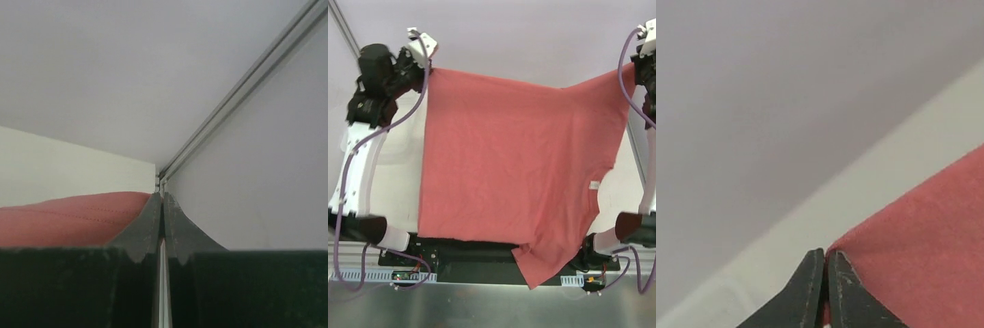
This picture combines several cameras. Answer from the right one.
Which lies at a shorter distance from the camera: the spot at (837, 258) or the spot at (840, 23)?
The spot at (837, 258).
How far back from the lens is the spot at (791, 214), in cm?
69.6 centimetres.
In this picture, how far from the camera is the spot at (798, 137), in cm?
61.4 centimetres.
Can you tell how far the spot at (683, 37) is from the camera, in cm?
45.8 centimetres.
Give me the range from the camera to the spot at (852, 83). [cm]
60.1 centimetres.
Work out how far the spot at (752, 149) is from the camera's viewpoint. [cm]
58.9 centimetres.
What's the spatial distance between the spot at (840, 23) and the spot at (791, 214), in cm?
28.7 centimetres.
